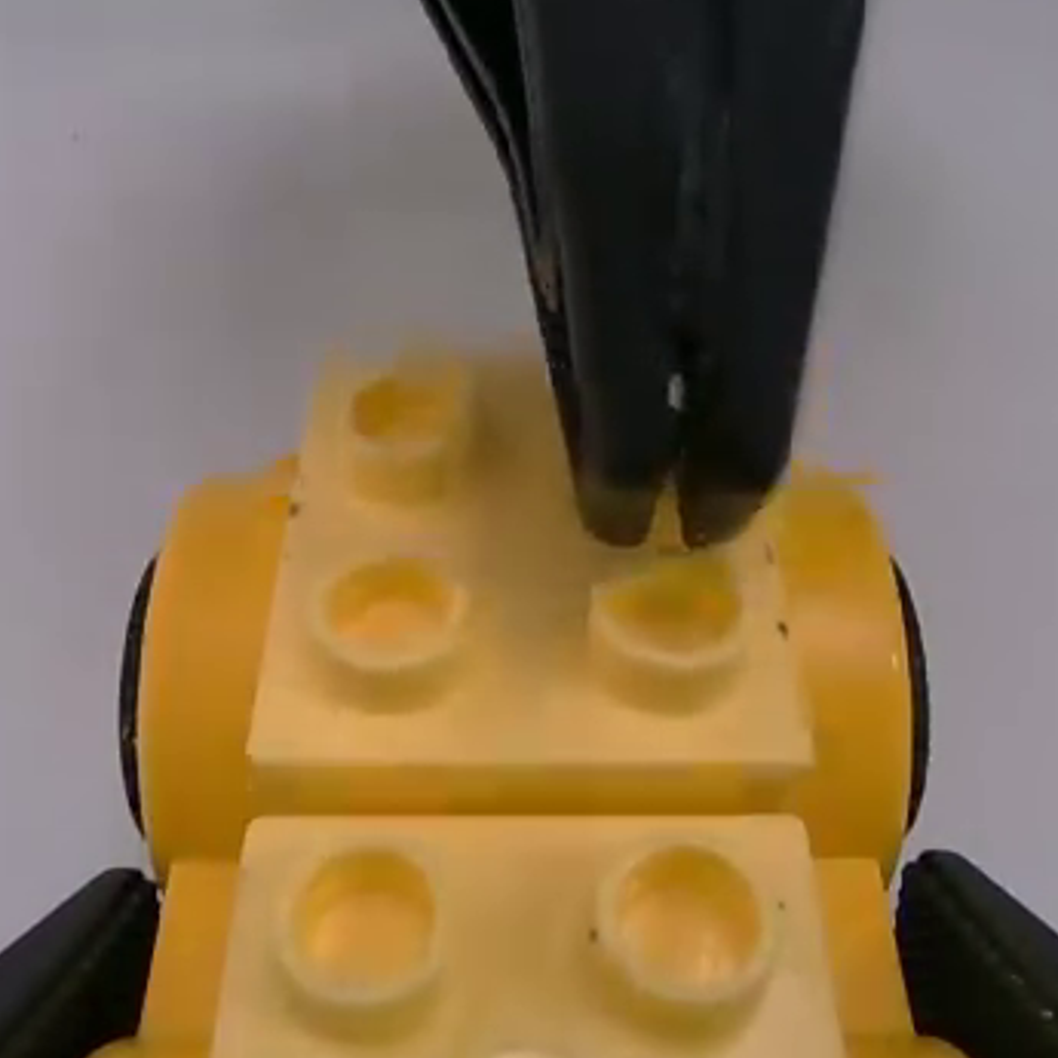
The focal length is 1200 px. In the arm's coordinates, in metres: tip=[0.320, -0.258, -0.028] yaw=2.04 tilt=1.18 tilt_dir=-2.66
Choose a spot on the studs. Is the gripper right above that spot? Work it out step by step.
Studs: at (387, 624)
Where the gripper would land: (529, 930)
Offset right in the image ≈ -0.007 m
Offset up in the image ≈ 0.008 m
Image right, in the arm's axes = (cos(yaw), sin(yaw)) = (cos(2.04), sin(2.04)) = (-0.452, 0.892)
Image up, in the arm's axes = (-sin(yaw), cos(yaw)) = (-0.892, -0.452)
Move = offset right × image right + offset up × image up = -0.007 × (-0.452, 0.892) + 0.008 × (-0.892, -0.452) = (-0.004, -0.010) m
Goal = tip + move = (0.320, -0.258) + (-0.004, -0.010) = (0.316, -0.268) m
Length of the move = √((-0.004)² + (-0.010)²) = 0.011 m
Lined up (within 0.02 m)? 0.011 < 0.02, so yes
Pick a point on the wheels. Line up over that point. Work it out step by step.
Wheels: at (918, 685)
Where the gripper would land: (529, 930)
Offset right in the image ≈ 0.030 m
Offset up in the image ≈ 0.011 m
Image right, in the arm's axes = (cos(yaw), sin(yaw)) = (cos(2.04), sin(2.04)) = (-0.452, 0.892)
Image up, in the arm's axes = (-sin(yaw), cos(yaw)) = (-0.892, -0.452)
Move = offset right × image right + offset up × image up = 0.030 × (-0.452, 0.892) + 0.011 × (-0.892, -0.452) = (-0.023, 0.022) m
Goal = tip + move = (0.320, -0.258) + (-0.023, 0.022) = (0.297, -0.236) m
Length of the move = √((-0.023)² + 0.022²) = 0.032 m
Lined up already (within 0.02 m)? 0.032 ≥ 0.02, so no
